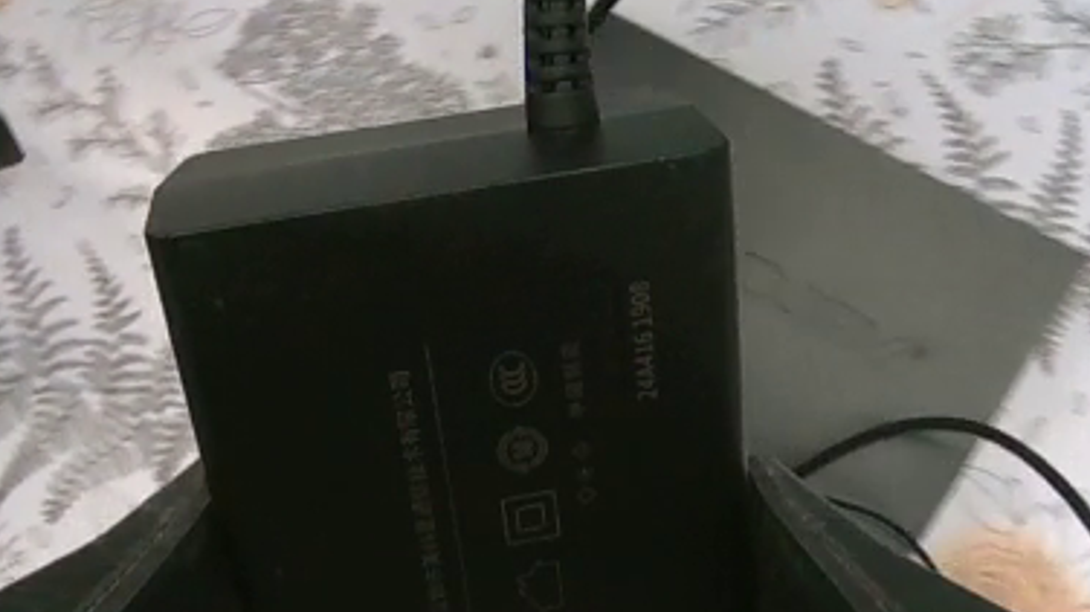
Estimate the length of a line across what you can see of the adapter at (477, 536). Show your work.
True span ≈ 5.7 cm
Endpoints: (241, 586), (744, 481)
Span in the image = √((744 - 241)² + (586 - 481)²) = 514 px
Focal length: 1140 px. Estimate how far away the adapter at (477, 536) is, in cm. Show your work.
Distance from the camera = focal length × true span / span in the image = 1140 × 5.7 / 514 = 12.6 cm
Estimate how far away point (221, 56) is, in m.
0.391
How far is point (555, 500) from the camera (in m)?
0.126
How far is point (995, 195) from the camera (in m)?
0.340
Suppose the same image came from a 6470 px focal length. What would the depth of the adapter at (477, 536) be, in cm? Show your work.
Distance from the camera = focal length × true span / span in the image = 6470 × 5.7 / 514 = 71.7 cm
